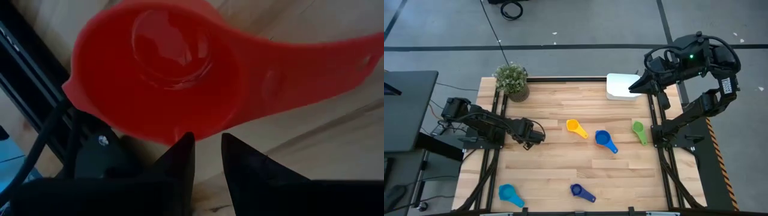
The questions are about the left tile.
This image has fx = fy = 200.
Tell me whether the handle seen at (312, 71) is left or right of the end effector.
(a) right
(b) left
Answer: a
